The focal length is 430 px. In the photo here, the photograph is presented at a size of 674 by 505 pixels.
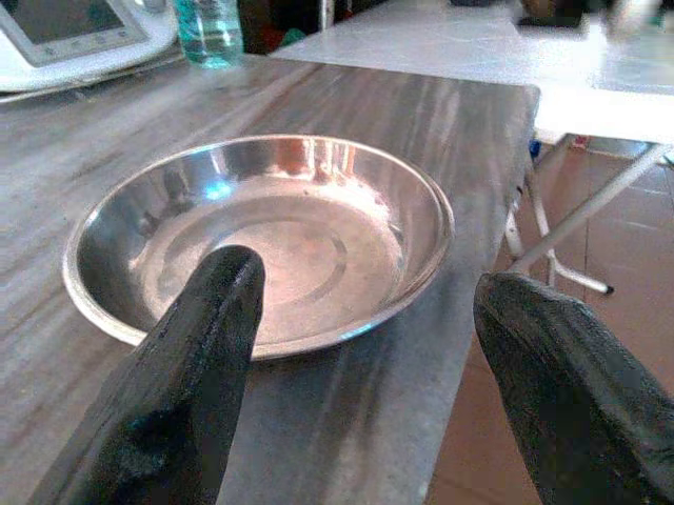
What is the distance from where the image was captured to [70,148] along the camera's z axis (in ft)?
1.032

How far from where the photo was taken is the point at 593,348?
0.066m

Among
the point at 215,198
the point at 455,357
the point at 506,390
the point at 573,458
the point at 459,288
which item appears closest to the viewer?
the point at 573,458

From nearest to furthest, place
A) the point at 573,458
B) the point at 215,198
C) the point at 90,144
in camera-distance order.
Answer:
the point at 573,458, the point at 215,198, the point at 90,144

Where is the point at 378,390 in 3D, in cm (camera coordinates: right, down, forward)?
(1.4, 5.1, 15.4)

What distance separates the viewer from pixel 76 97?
1.304 feet

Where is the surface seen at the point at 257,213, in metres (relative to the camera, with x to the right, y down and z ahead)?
(-0.046, -0.020, 0.239)

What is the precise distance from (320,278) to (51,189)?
188 millimetres

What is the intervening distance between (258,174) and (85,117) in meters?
0.207

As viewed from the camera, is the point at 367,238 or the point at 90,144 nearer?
the point at 367,238

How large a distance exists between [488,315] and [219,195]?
0.192m

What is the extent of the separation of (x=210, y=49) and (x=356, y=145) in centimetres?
34.3

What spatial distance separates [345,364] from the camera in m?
0.163

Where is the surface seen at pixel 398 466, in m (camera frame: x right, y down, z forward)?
(0.019, 0.068, 0.133)

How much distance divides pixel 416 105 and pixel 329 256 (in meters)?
0.231

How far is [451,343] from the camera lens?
173 millimetres

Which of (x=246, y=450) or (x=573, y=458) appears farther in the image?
(x=246, y=450)

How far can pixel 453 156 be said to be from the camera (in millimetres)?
304

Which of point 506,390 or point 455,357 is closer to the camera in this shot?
point 506,390

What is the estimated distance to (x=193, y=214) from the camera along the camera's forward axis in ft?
0.781

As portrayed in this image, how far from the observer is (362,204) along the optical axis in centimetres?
24.2

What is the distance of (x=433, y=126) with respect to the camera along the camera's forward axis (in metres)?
0.348

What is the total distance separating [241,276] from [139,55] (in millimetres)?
464
